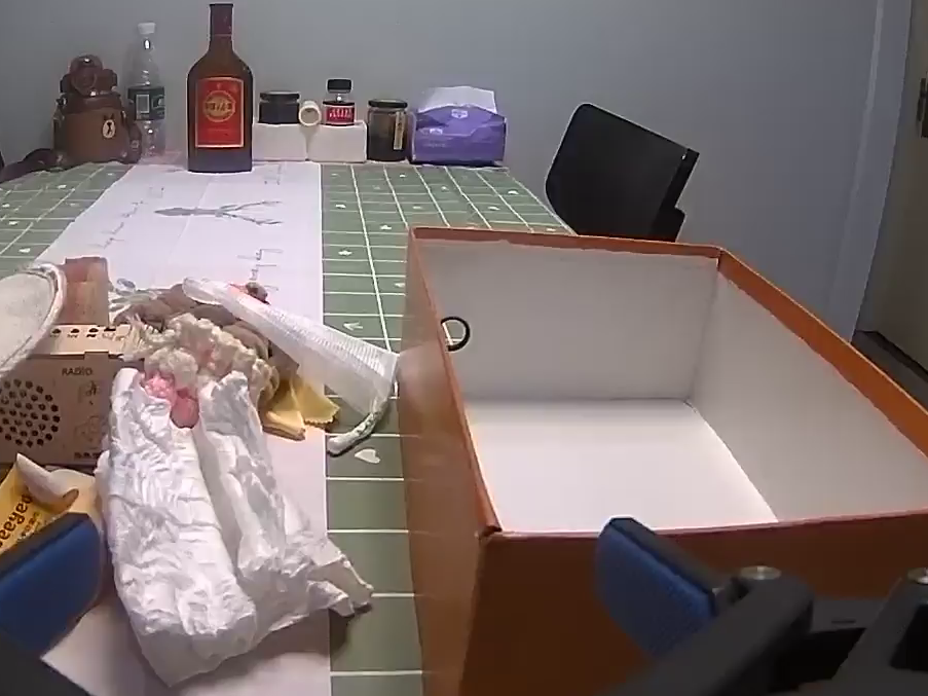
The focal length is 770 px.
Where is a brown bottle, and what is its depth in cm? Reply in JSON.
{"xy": [217, 84], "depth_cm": 107.0}
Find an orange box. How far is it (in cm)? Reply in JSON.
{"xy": [651, 381], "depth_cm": 50.8}
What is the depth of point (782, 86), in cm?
126.3
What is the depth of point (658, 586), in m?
0.100
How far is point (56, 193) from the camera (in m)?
0.999
